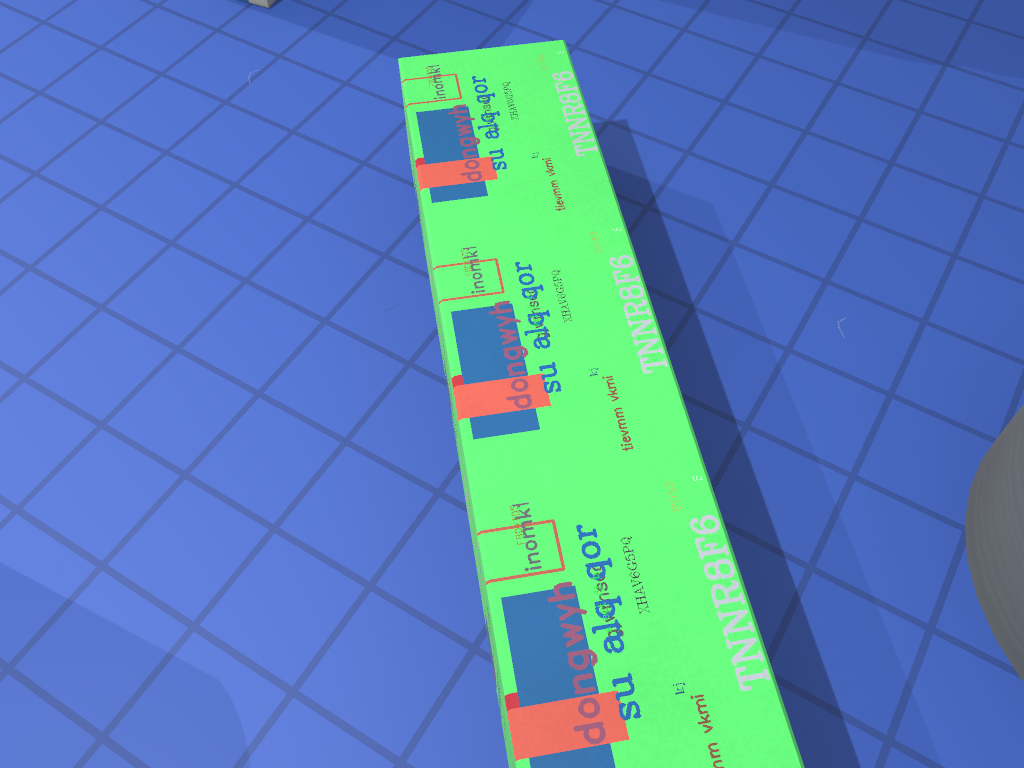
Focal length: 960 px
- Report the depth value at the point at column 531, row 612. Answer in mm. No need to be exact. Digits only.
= 172
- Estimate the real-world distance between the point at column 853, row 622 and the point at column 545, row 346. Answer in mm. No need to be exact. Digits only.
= 91
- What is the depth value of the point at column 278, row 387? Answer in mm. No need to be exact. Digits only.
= 248
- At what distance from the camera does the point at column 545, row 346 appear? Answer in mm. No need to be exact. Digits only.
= 206
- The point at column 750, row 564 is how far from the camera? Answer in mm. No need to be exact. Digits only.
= 219
